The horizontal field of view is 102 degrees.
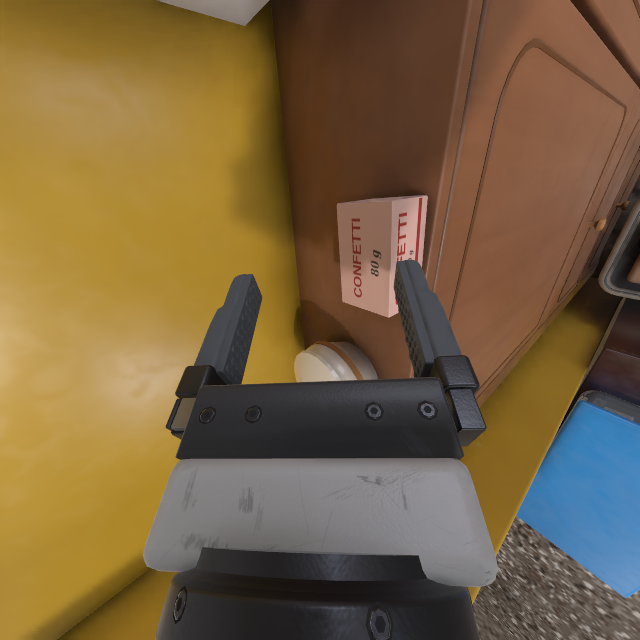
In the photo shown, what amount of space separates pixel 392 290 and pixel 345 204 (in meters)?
0.06

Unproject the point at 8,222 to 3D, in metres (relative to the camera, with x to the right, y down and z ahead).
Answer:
(-0.190, -0.060, 0.156)

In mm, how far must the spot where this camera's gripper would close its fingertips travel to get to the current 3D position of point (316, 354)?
121

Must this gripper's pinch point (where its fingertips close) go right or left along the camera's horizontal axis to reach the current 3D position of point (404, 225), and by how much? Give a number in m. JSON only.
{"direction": "right", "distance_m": 0.047}

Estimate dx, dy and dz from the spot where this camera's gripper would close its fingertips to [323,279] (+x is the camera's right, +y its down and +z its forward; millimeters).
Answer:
(1, -22, 136)

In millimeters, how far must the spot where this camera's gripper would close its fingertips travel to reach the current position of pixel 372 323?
113

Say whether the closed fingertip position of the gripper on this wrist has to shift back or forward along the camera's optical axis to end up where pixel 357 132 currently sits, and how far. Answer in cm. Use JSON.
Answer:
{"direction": "forward", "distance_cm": 4.7}

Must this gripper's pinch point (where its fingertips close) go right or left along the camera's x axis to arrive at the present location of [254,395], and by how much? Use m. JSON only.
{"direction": "left", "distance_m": 0.021}

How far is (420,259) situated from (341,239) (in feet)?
0.18

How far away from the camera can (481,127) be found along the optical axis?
0.15 metres

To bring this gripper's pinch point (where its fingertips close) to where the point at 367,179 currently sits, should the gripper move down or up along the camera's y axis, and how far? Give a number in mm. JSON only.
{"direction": "up", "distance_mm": 81}

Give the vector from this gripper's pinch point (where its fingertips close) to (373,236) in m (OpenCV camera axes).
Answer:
(0.030, -0.030, 0.024)

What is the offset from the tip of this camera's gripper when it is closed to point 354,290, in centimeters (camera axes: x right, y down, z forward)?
(2.2, -0.1, 5.3)

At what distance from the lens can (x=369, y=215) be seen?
0.15m

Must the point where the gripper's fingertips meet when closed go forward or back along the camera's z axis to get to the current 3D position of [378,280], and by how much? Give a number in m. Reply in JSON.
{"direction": "forward", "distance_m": 0.033}

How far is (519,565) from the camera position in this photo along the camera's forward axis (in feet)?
6.15

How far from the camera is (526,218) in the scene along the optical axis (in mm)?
268

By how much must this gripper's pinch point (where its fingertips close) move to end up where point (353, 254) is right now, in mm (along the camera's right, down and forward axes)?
(20, -24, 42)

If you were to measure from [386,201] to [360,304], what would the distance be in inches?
2.73

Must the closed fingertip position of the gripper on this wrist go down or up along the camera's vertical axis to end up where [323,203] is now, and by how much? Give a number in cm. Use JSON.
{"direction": "up", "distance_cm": 8.3}
